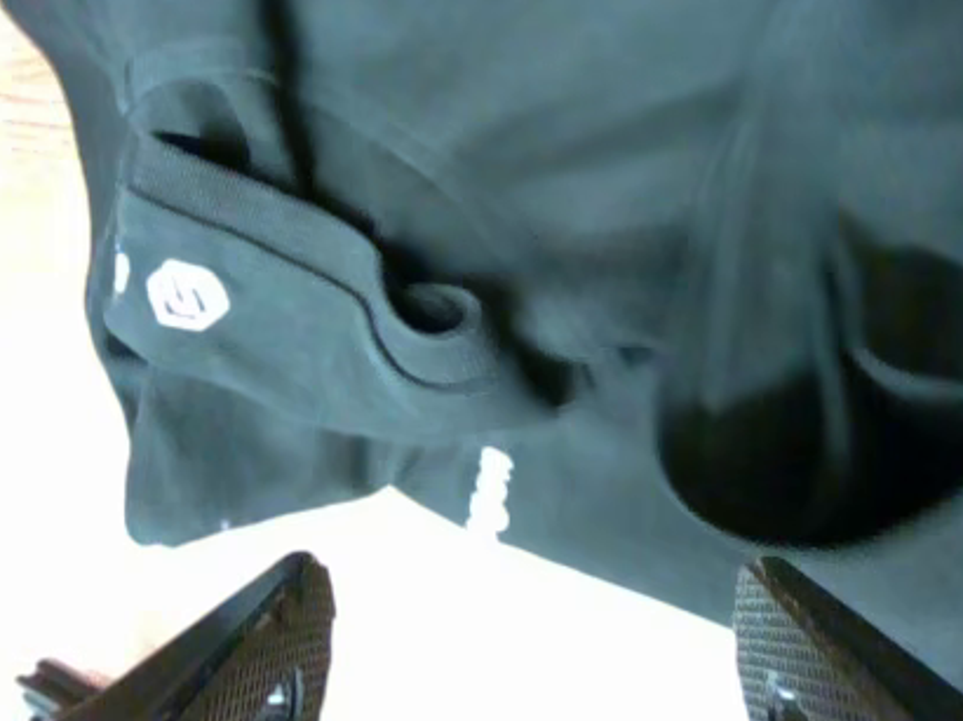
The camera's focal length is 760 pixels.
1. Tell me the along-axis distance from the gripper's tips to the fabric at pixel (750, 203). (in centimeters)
7.7
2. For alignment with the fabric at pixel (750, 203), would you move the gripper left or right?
right
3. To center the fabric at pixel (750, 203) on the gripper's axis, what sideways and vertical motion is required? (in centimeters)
right 4.4, up 2.8
